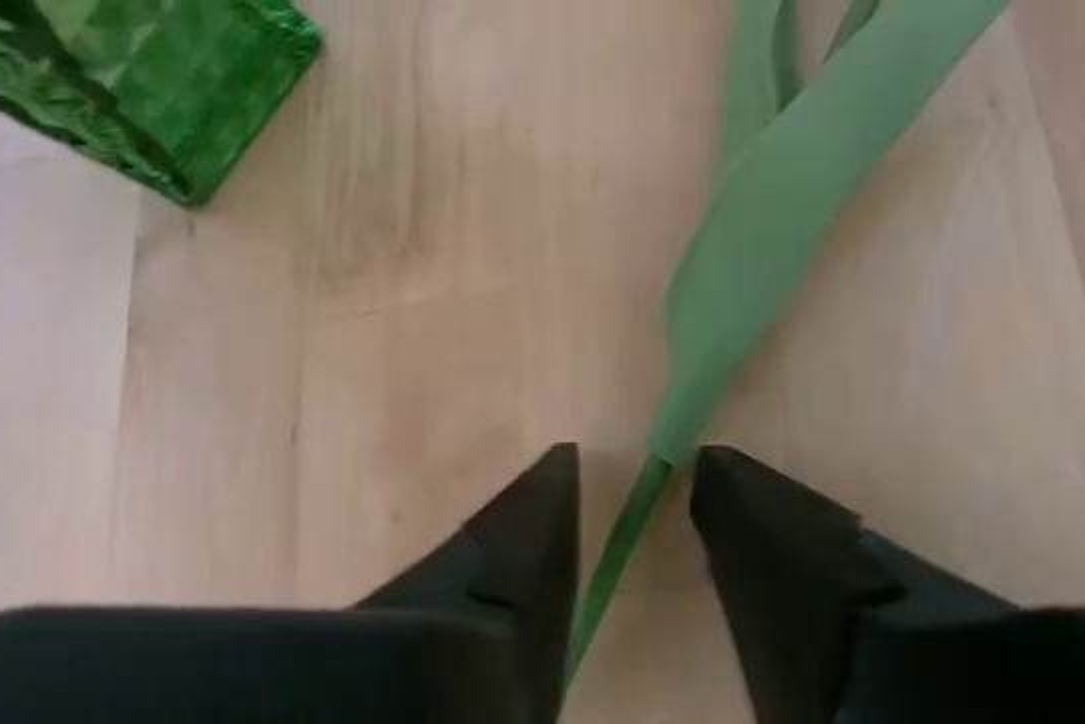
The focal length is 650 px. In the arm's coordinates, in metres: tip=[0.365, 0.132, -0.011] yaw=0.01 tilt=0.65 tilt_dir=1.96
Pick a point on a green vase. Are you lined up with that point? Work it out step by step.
Green vase: at (131, 81)
Going straight down, the gripper lands at: (648, 482)
Gap right in the image ≈ -0.096 m
Gap up in the image ≈ 0.078 m
Image right, in the arm's axes = (cos(yaw), sin(yaw)) = (cos(0.01), sin(0.01)) = (1.000, 0.010)
Image up, in the arm's axes = (-sin(yaw), cos(yaw)) = (-0.010, 1.000)
Move = gap right * image right + gap up * image up = -0.096 * (1.000, 0.010) + 0.078 * (-0.010, 1.000) = (-0.097, 0.077) m
Goal = tip + move = (0.365, 0.132) + (-0.097, 0.077) = (0.268, 0.209) m
Length of the move = sqrt((-0.097)^2 + 0.077^2) = 0.124 m
Lined up (within 0.02 m)? 0.124 >= 0.02, so no
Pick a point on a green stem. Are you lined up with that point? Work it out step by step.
Green stem: at (613, 554)
Going straight down, the gripper lands at: (648, 482)
Gap right in the image ≈ -0.005 m
Gap up in the image ≈ -0.011 m
Image right, in the arm's axes = (cos(yaw), sin(yaw)) = (cos(0.01), sin(0.01)) = (1.000, 0.010)
Image up, in the arm's axes = (-sin(yaw), cos(yaw)) = (-0.010, 1.000)
Move = gap right * image right + gap up * image up = -0.005 * (1.000, 0.010) + (-0.011) * (-0.010, 1.000) = (-0.005, -0.011) m
Goal = tip + move = (0.365, 0.132) + (-0.005, -0.011) = (0.360, 0.121) m
Length of the move = sqrt((-0.005)^2 + (-0.011)^2) = 0.012 m
Lined up (within 0.02 m)? 0.012 < 0.02, so yes
